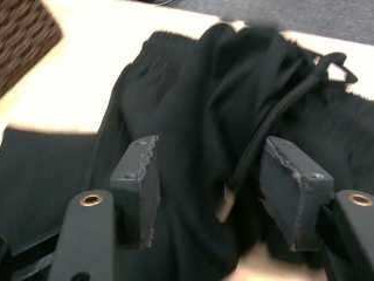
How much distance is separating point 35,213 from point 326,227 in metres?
0.229

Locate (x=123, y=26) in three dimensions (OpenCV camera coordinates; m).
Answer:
(-0.081, -0.145, 0.323)

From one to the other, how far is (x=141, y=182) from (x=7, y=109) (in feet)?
0.960

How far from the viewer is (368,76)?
22.5 cm

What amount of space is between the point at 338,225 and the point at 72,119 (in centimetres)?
25.9

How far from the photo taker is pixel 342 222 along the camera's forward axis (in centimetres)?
6.0

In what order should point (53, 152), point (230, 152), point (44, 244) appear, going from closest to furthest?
1. point (44, 244)
2. point (230, 152)
3. point (53, 152)

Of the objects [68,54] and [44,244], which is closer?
[44,244]

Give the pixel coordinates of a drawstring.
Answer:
(268,122)

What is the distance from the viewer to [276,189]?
3.41 inches

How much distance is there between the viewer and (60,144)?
0.821 ft

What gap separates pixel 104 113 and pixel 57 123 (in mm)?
55

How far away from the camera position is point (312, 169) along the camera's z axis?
74 millimetres

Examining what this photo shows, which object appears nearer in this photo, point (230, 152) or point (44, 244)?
point (44, 244)

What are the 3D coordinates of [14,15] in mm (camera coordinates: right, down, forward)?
(-186, -134, 273)

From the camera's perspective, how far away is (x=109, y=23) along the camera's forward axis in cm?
33.0

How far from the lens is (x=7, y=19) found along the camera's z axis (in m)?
0.269

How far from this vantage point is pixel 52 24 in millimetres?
310
